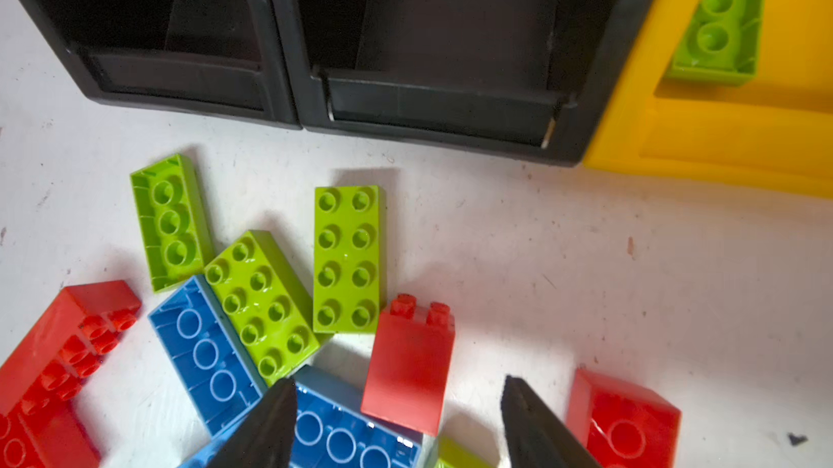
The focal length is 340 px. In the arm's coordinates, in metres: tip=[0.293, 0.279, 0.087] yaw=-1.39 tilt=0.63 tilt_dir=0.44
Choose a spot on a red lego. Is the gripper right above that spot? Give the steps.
Red lego: at (415, 332)
Spot straight below the gripper: (412, 351)
Gap right in the picture ≈ 0.001 m
Gap up in the picture ≈ 0.007 m
Picture right, in the arm's axes = (cos(yaw), sin(yaw)) = (cos(-1.39), sin(-1.39)) = (0.180, -0.984)
Picture up, in the arm's axes = (-sin(yaw), cos(yaw)) = (0.984, 0.180)
Move = gap right × picture right + gap up × picture up = 0.001 × (0.180, -0.984) + 0.007 × (0.984, 0.180) = (0.007, 0.000) m
New position = tip + move = (0.293, 0.279) + (0.007, 0.000) = (0.300, 0.279) m
Length of the move = √(0.007² + 0.000²) = 0.007 m
Lined up (within 0.02 m)? 0.007 < 0.02, so yes
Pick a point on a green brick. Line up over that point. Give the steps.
Green brick: at (164, 185)
Spot straight below the gripper: (412, 351)
Gap right in the picture ≈ -0.140 m
Gap up in the picture ≈ 0.071 m
Picture right, in the arm's axes = (cos(yaw), sin(yaw)) = (cos(-1.39), sin(-1.39)) = (0.180, -0.984)
Picture up, in the arm's axes = (-sin(yaw), cos(yaw)) = (0.984, 0.180)
Move = gap right × picture right + gap up × picture up = -0.140 × (0.180, -0.984) + 0.071 × (0.984, 0.180) = (0.045, 0.151) m
New position = tip + move = (0.293, 0.279) + (0.045, 0.151) = (0.338, 0.430) m
Length of the move = √(0.045² + 0.151²) = 0.158 m
Already lined up (within 0.02 m)? 0.158 ≥ 0.02, so no
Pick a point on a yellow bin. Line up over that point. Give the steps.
Yellow bin: at (796, 143)
Spot straight below the gripper: (412, 351)
Gap right in the picture ≈ 0.131 m
Gap up in the picture ≈ 0.071 m
Picture right, in the arm's axes = (cos(yaw), sin(yaw)) = (cos(-1.39), sin(-1.39)) = (0.180, -0.984)
Picture up, in the arm's axes = (-sin(yaw), cos(yaw)) = (0.984, 0.180)
Move = gap right × picture right + gap up × picture up = 0.131 × (0.180, -0.984) + 0.071 × (0.984, 0.180) = (0.093, -0.116) m
New position = tip + move = (0.293, 0.279) + (0.093, -0.116) = (0.386, 0.163) m
Length of the move = √(0.093² + (-0.116)²) = 0.149 m
Already lined up (within 0.02 m)? 0.149 ≥ 0.02, so no
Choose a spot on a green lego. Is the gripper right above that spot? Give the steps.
Green lego: at (715, 56)
Spot straight below the gripper: (412, 351)
Gap right in the picture ≈ 0.130 m
Gap up in the picture ≈ 0.115 m
Picture right, in the arm's axes = (cos(yaw), sin(yaw)) = (cos(-1.39), sin(-1.39)) = (0.180, -0.984)
Picture up, in the arm's axes = (-sin(yaw), cos(yaw)) = (0.984, 0.180)
Move = gap right × picture right + gap up × picture up = 0.130 × (0.180, -0.984) + 0.115 × (0.984, 0.180) = (0.137, -0.107) m
New position = tip + move = (0.293, 0.279) + (0.137, -0.107) = (0.430, 0.172) m
Length of the move = √(0.137² + (-0.107)²) = 0.174 m
Lined up (within 0.02 m)? 0.174 ≥ 0.02, so no
